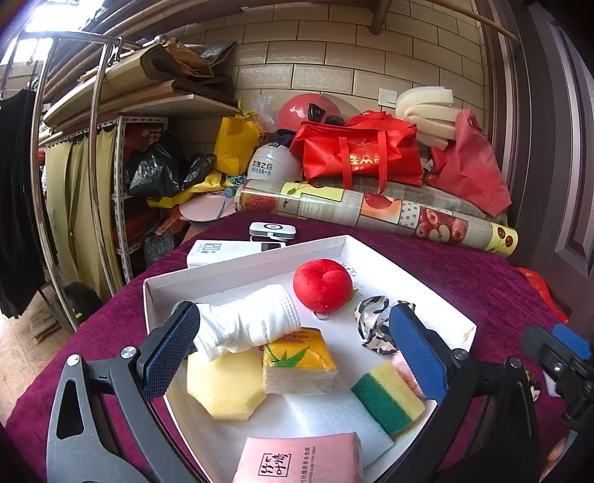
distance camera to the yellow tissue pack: 0.142 m
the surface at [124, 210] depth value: 0.759 m
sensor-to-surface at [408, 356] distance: 0.082 m
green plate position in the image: green plate not found
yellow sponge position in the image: [223, 388]
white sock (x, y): [255, 319]
